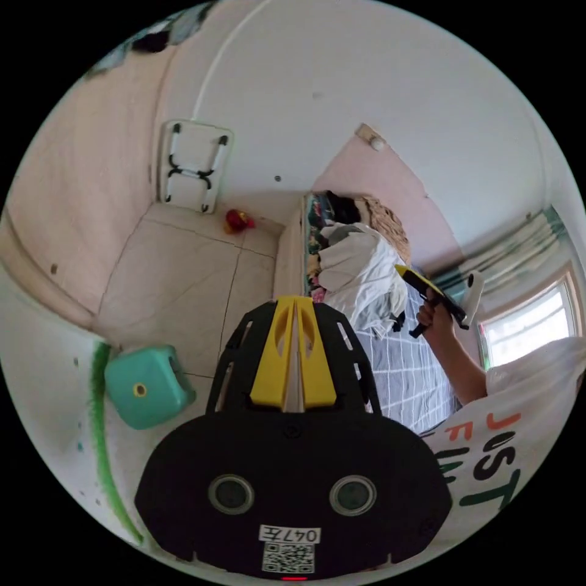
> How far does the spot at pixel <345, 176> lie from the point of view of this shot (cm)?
Roughly 96.8 centimetres.
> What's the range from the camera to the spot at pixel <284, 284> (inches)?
Roughly 41.1 inches.
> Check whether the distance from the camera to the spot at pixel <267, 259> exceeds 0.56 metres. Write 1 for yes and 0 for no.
1
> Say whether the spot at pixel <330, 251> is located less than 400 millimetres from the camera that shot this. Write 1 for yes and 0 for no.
0
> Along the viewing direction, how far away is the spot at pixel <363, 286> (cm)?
Roughly 70.6 centimetres.
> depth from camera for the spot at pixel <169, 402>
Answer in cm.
Roughly 46.1 centimetres.
